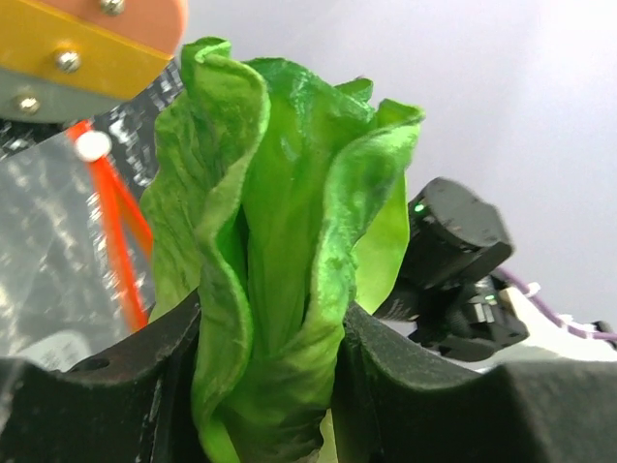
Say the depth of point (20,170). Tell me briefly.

Roughly 43.3 cm from the viewpoint.

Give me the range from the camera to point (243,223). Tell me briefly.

8.2 cm from the camera.

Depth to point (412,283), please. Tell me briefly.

I'd say 30.3 cm.

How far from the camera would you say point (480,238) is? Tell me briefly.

Around 26.6 cm.

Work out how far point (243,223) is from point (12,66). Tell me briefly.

Approximately 40.5 cm.

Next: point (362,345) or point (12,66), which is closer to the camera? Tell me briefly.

Point (362,345).

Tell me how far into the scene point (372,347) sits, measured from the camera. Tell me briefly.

It's 8.1 cm away.

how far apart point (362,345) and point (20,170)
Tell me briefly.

Around 48.6 cm, point to point.

